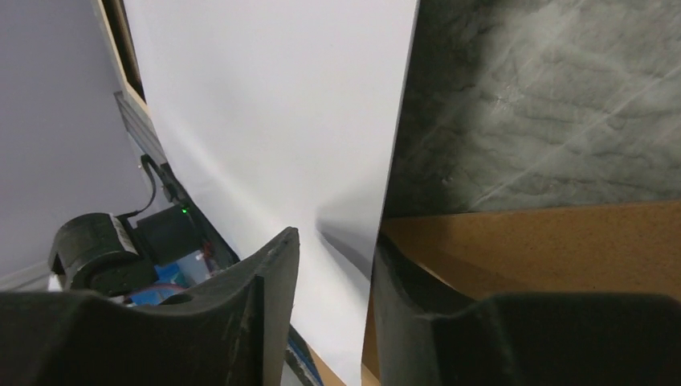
Between pixel (628, 142) and pixel (250, 195), the more distant from the lens is pixel (250, 195).
The picture puts pixel (621, 96) at a depth of 78 mm.
The depth at pixel (242, 103) is 189 mm.
The distance from the camera to pixel (589, 37) is 78 mm.
From the viewpoint of this photo, pixel (321, 195) is 158 mm away.
The depth of pixel (340, 141) is 134 mm.
